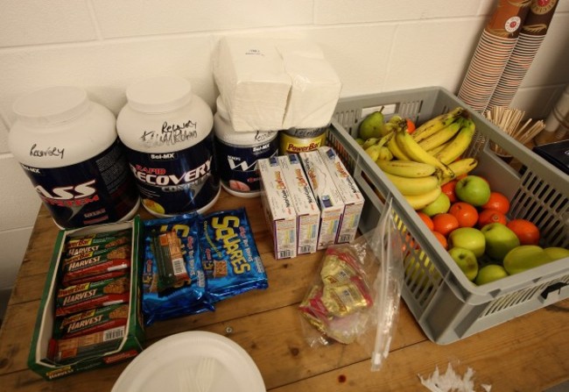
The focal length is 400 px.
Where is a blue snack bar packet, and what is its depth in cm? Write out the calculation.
Pixel: (183, 290)
Edges: (172, 317), (176, 216)
Apparent size = √((176 - 172)² + (317 - 216)²) = 101 px
True size ≈ 16.6 cm
Distance from the camera = focal length × true size / apparent size = 400 × 16.6 / 101 = 65.7 cm
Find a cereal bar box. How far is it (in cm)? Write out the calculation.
Pixel: (89, 302)
Edges: (63, 376), (121, 222)
Apparent size = √((121 - 63)² + (376 - 222)²) = 165 px
True size ≈ 25.1 cm
Distance from the camera = focal length × true size / apparent size = 400 × 25.1 / 165 = 60.8 cm
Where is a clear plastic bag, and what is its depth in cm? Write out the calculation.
Pixel: (357, 292)
Edges: (338, 341), (389, 201)
Apparent size = √((389 - 338)² + (341 - 201)²) = 149 px
True size ≈ 24.9 cm
Distance from the camera = focal length × true size / apparent size = 400 × 24.9 / 149 = 66.8 cm
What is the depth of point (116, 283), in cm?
64.3
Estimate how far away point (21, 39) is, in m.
0.676
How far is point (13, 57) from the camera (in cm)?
69.1
